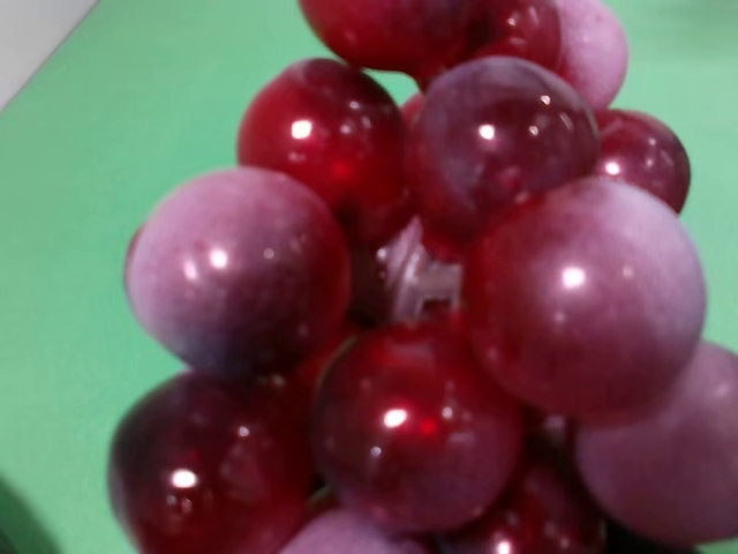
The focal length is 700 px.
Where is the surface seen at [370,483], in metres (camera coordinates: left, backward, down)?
(0.000, -0.076, 0.022)

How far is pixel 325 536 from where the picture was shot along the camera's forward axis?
0.258 feet

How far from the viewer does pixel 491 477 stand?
0.078m

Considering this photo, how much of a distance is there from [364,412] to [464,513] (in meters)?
0.016

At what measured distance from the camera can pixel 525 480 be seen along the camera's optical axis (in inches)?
3.54

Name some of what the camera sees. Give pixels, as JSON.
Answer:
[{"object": "grapes", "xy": [427, 313]}]

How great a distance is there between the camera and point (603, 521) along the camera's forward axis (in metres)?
0.082

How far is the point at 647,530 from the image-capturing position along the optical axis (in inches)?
3.14

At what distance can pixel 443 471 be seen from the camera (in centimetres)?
7.6

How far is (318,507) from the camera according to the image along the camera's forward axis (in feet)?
0.280

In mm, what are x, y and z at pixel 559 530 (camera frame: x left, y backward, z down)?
(-21, -79, 28)

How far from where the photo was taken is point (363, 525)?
8.0 centimetres
